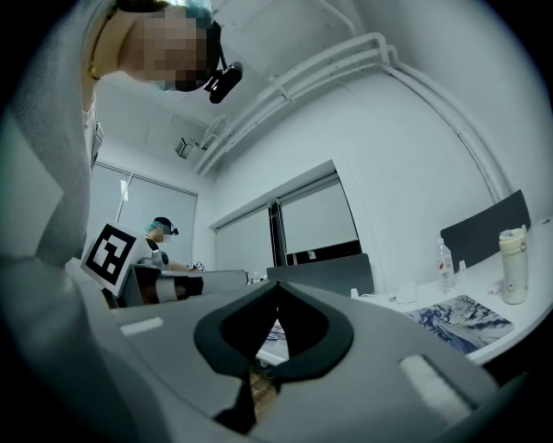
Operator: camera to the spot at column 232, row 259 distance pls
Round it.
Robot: roughly 1.75 m
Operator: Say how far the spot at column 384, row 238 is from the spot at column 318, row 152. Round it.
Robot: roughly 0.88 m
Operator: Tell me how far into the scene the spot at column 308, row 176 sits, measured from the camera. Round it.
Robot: roughly 1.17 m
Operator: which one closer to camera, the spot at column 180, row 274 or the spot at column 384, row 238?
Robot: the spot at column 180, row 274
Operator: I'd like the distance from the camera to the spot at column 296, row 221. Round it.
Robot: roughly 1.31 m
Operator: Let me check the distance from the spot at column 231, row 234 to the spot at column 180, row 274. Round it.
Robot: roughly 1.91 m
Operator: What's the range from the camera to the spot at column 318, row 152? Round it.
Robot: roughly 1.08 m
